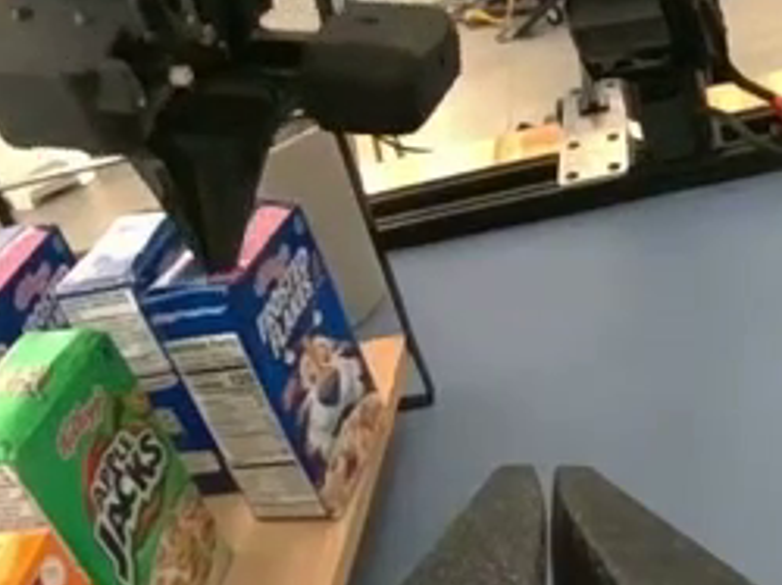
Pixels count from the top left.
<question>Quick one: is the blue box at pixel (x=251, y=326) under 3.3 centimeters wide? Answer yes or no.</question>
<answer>no</answer>
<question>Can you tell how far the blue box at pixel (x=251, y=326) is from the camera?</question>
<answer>approximately 0.404 meters</answer>
